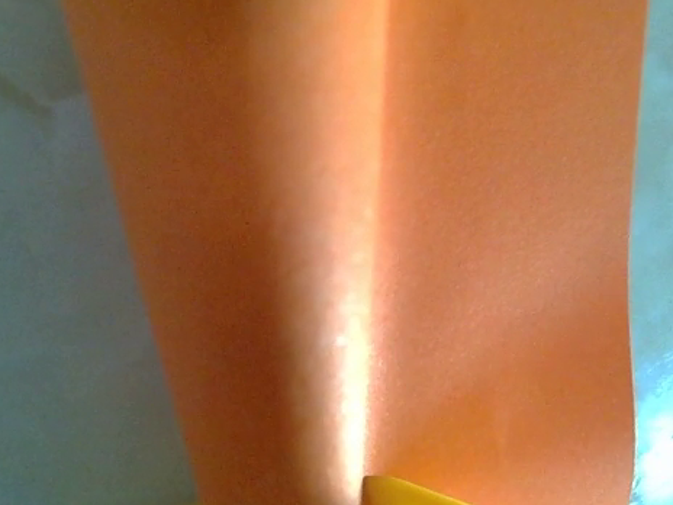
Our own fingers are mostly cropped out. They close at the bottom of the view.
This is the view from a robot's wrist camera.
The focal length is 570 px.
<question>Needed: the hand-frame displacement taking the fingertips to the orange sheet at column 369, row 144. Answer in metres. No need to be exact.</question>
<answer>0.01 m to the right, then 0.06 m up, then 0.00 m forward</answer>
